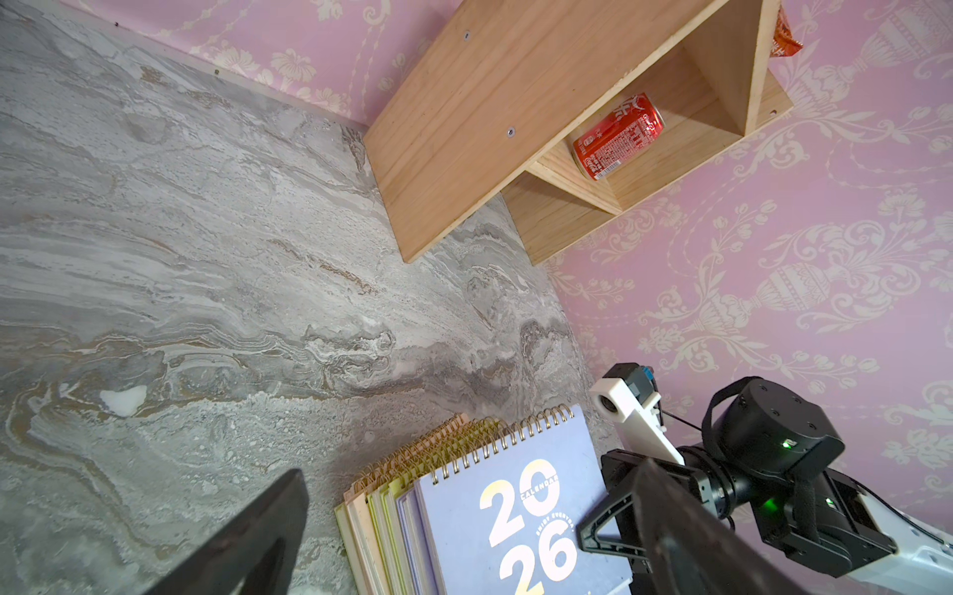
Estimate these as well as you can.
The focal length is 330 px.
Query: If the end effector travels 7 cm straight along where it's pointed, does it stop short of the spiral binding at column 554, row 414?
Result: Yes.
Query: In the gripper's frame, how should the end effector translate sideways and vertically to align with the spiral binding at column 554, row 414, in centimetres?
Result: Move 6.9 cm right and 12.7 cm down.
